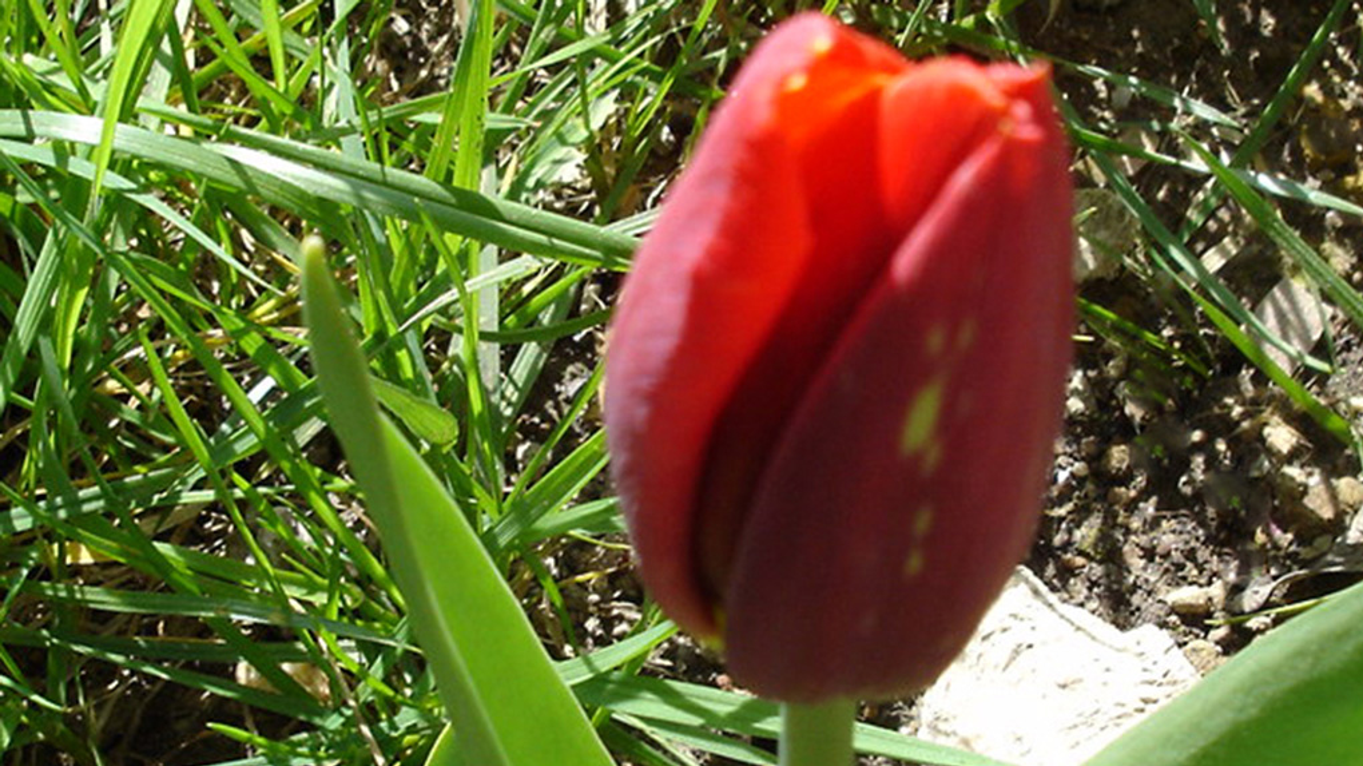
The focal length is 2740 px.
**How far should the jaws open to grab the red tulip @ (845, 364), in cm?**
approximately 4.0 cm

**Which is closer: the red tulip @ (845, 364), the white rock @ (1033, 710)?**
the red tulip

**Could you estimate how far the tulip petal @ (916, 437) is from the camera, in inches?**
approximately 9.5 in

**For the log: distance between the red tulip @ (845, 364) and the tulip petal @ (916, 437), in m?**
approximately 0.010 m

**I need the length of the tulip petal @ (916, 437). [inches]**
approximately 2.3 in

